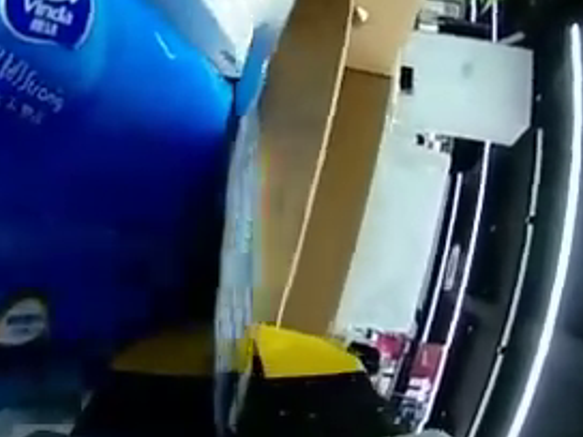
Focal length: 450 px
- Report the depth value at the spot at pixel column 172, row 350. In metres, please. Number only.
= 0.102
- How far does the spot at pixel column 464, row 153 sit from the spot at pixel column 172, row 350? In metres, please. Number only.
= 5.540
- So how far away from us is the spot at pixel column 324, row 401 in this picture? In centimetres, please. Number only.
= 8.3
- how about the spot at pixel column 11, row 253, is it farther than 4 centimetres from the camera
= yes
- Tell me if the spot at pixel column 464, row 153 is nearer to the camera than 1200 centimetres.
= yes
